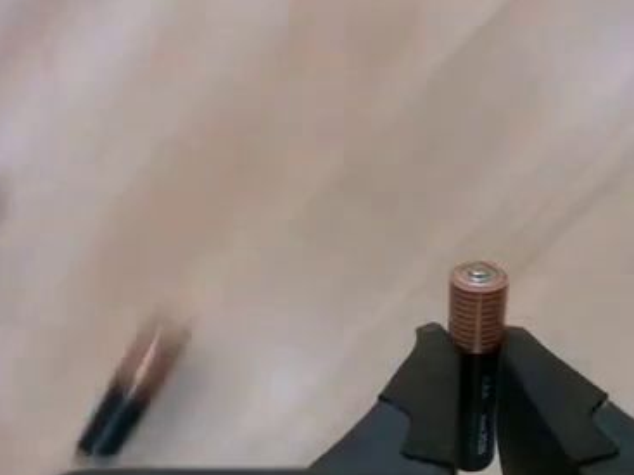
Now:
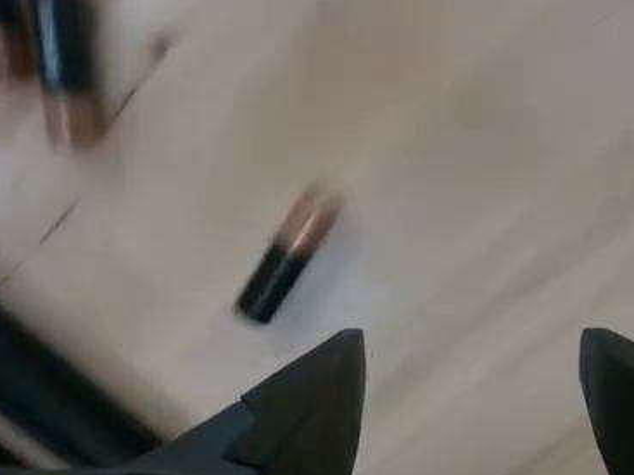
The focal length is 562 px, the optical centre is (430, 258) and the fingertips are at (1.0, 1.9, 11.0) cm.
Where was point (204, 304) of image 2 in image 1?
[45, 444]
